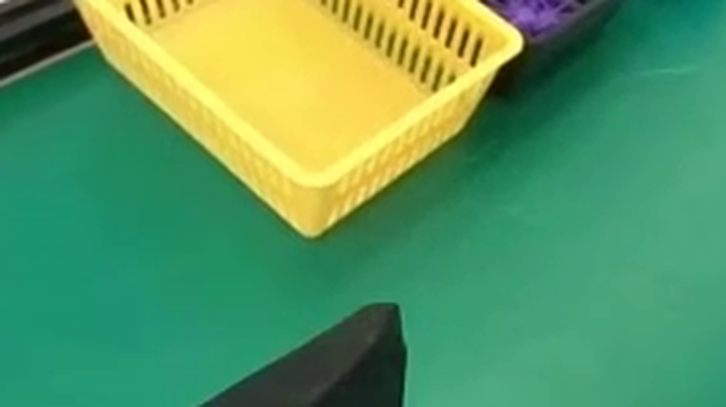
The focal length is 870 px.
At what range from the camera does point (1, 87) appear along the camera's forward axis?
1.196 feet

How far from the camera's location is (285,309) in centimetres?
31.7

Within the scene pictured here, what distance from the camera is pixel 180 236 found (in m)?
0.331

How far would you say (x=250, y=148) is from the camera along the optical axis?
291 millimetres

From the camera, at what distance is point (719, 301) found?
33.1 cm

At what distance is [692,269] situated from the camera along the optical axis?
0.340 metres

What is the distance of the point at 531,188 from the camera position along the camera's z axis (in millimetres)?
358

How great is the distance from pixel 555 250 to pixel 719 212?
0.081m

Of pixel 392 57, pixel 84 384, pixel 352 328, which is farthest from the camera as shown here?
pixel 392 57

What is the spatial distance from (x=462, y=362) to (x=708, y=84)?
7.98 inches

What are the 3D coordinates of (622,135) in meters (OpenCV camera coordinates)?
(0.118, -0.031, 0.380)

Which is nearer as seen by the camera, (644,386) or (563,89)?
(644,386)

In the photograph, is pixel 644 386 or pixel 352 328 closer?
pixel 352 328

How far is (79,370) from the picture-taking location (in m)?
0.299

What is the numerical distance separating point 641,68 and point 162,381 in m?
0.259

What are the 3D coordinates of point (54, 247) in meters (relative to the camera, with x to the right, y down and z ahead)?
(-0.104, 0.015, 0.325)

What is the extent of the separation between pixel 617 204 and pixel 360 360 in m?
0.289

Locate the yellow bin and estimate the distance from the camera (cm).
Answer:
[290, 46], 38.2 cm
